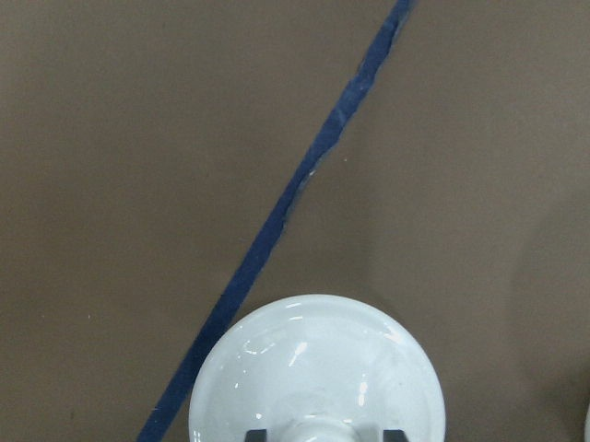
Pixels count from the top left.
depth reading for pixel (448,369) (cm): 18.8
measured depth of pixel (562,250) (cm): 18.7
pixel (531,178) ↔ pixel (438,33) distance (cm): 7.5
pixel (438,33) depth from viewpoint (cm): 18.5
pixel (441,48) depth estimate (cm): 18.5
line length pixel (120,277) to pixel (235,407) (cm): 7.6
